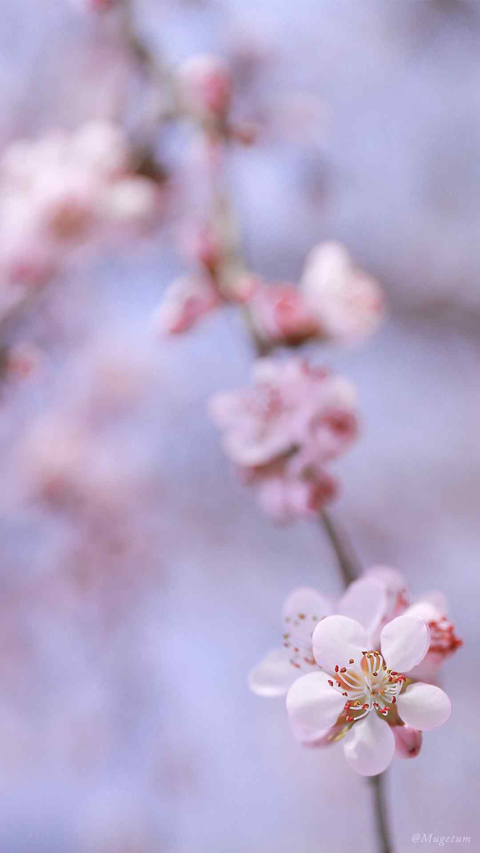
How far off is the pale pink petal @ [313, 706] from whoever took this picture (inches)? 6.0
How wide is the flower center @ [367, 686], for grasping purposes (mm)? 10
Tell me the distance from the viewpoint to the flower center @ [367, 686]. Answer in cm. 15.5
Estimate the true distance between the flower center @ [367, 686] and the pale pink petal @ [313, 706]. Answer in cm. 0.9
